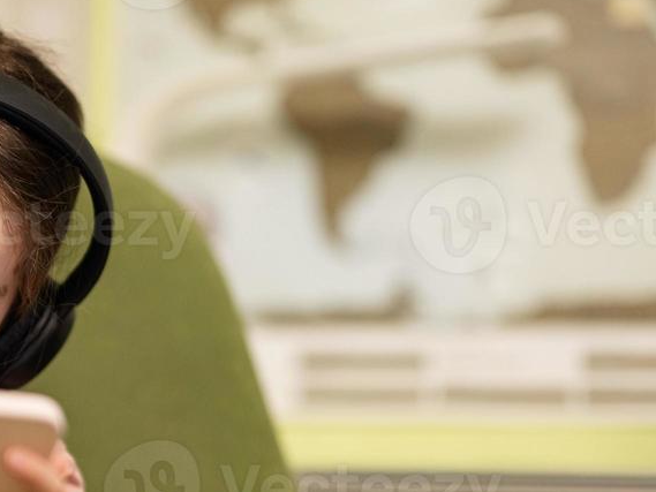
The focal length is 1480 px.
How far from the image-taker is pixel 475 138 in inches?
66.1

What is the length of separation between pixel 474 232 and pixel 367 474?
16.5 inches

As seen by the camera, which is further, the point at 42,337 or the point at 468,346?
the point at 468,346

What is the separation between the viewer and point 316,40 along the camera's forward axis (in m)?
1.72

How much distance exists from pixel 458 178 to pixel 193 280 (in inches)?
25.0

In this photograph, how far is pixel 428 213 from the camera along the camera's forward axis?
66.0 inches

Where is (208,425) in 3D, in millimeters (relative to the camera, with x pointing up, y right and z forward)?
(-131, -87, 1072)

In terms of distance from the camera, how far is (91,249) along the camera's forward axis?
31.5 inches

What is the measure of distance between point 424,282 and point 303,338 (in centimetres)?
15

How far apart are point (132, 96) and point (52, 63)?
0.72 m

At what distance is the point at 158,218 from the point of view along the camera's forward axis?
3.55ft

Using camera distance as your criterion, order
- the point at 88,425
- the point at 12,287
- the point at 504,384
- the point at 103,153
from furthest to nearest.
the point at 504,384, the point at 103,153, the point at 88,425, the point at 12,287

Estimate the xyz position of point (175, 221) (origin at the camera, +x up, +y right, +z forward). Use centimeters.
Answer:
(2, -11, 110)

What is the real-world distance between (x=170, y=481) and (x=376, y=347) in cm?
65

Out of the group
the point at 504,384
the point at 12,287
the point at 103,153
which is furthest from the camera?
the point at 504,384

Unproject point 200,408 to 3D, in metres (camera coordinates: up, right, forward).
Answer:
(-0.12, -0.09, 1.07)

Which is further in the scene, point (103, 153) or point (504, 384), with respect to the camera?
point (504, 384)

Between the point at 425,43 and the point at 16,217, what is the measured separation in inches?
33.6

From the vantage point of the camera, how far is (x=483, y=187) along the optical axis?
1.67 metres

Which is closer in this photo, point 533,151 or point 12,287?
point 12,287

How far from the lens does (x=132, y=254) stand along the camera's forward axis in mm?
1066

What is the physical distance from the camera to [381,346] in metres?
1.68

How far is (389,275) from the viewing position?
1.68 metres
